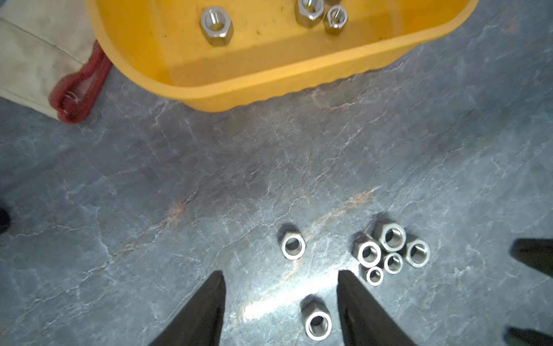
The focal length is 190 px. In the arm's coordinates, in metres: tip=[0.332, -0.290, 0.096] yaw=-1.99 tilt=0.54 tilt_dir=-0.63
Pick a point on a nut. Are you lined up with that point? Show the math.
Nut: pixel (217, 28)
Going straight down, the gripper lands at: (268, 235)
Gap right in the picture ≈ -0.044 m
Gap up in the picture ≈ 0.169 m
Picture right, in the arm's axes = (cos(yaw), sin(yaw)) = (cos(-1.99), sin(-1.99)) = (-0.407, -0.913)
Picture up, in the arm's axes = (-sin(yaw), cos(yaw)) = (0.913, -0.407)
Move = gap right · picture right + gap up · picture up = -0.044 · (-0.407, -0.913) + 0.169 · (0.913, -0.407) = (0.172, -0.029) m
New position = tip + move = (0.332, -0.290) + (0.172, -0.029) = (0.504, -0.319) m
Distance to move = √(0.172² + (-0.029)²) = 0.174 m
Lined up (within 0.02 m)? 0.174 ≥ 0.02, so no
